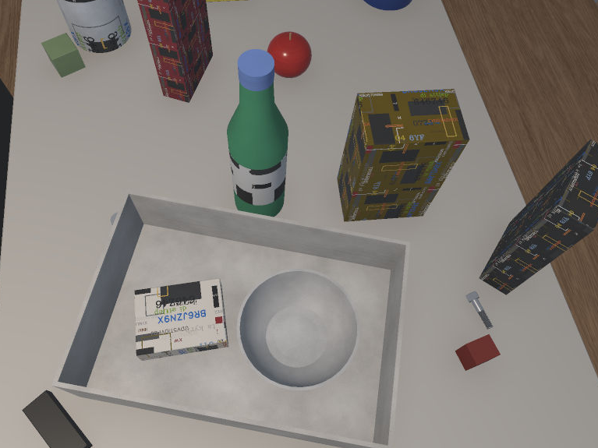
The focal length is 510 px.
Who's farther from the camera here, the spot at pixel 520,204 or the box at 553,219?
spot at pixel 520,204

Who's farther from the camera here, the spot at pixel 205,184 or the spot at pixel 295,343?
spot at pixel 205,184

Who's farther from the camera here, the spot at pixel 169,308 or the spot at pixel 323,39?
spot at pixel 323,39

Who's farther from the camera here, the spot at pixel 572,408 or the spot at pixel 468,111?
spot at pixel 468,111

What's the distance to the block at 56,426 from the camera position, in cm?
48.4

